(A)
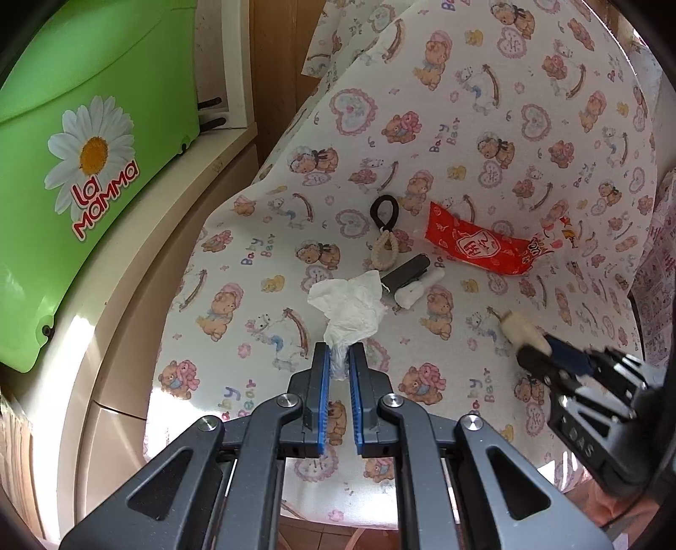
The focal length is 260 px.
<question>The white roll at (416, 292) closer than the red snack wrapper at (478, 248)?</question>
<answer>yes</answer>
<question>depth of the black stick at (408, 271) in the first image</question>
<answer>0.198 m</answer>
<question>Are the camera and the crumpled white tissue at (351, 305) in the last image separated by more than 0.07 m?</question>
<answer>yes</answer>
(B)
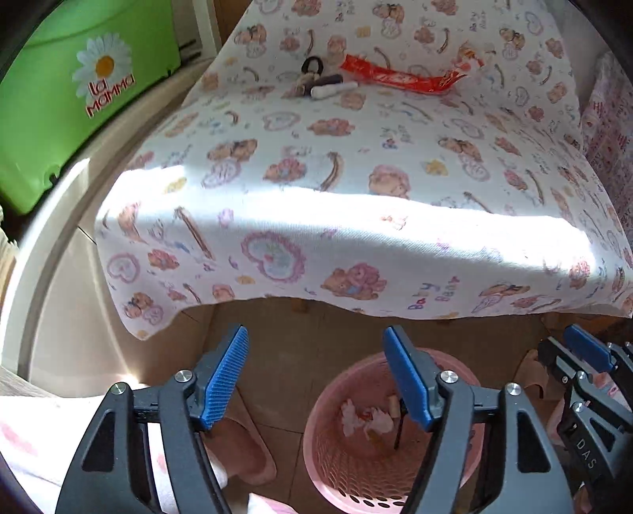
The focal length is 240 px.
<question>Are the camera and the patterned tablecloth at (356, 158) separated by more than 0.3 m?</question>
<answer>no</answer>
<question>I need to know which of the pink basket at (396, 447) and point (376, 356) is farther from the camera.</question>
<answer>the pink basket at (396, 447)</answer>
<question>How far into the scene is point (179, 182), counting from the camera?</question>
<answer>0.136 m</answer>
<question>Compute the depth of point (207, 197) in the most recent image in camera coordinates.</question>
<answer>0.125 m</answer>
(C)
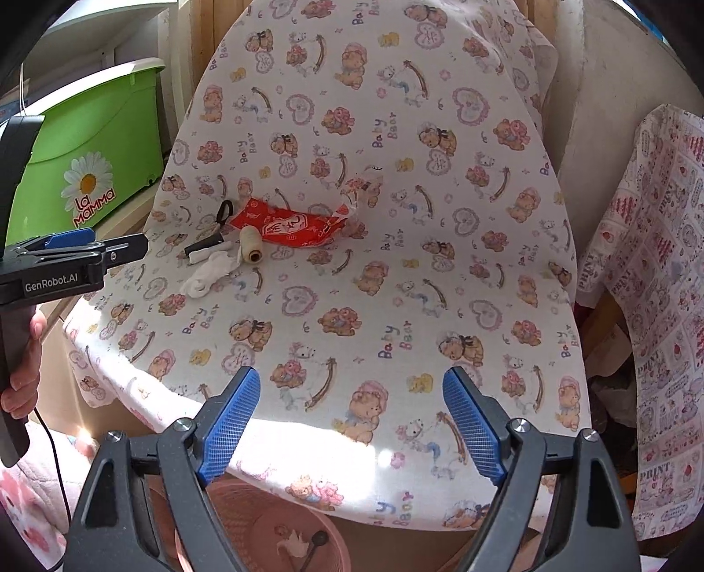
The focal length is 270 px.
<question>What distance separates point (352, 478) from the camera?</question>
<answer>0.132 m</answer>
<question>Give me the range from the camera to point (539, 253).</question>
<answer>0.262 m</answer>
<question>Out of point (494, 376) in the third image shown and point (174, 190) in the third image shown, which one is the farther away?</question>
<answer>point (174, 190) in the third image shown</answer>
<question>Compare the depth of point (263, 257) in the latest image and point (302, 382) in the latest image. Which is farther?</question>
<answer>point (263, 257) in the latest image</answer>
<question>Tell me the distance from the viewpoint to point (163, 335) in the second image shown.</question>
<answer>0.334 m</answer>
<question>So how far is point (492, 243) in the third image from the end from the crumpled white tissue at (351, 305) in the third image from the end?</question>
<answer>0.188 m</answer>
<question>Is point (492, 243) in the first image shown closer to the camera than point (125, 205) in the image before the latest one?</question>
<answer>no</answer>
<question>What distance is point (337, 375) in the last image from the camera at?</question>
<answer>0.181 m</answer>
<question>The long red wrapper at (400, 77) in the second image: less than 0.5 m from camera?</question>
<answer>yes</answer>
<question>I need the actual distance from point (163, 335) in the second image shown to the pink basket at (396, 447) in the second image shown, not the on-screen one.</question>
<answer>0.484 m</answer>
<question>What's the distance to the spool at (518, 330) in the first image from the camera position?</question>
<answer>0.166 m</answer>
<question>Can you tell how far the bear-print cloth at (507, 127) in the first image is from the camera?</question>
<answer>0.158 m</answer>
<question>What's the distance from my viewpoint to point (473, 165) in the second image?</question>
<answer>0.135 m</answer>
